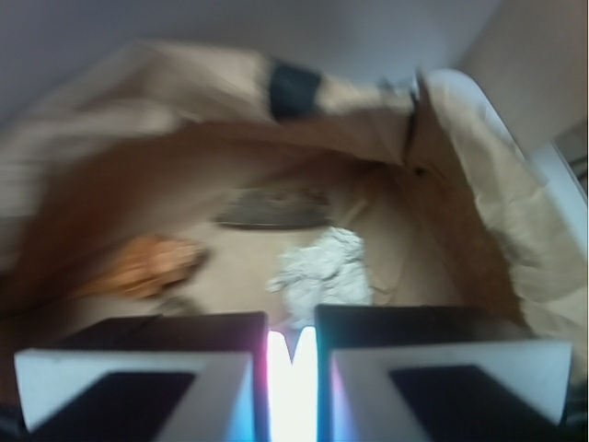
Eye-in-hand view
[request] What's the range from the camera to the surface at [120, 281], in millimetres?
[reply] Approx. 157 mm.
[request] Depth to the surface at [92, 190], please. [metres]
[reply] Approx. 0.143 m.
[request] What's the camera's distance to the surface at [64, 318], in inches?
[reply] Approx. 6.7 in.
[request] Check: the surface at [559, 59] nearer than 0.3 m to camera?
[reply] Yes.
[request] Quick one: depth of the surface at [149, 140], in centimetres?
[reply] Approx. 12.7 cm.
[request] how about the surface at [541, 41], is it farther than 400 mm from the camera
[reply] No.
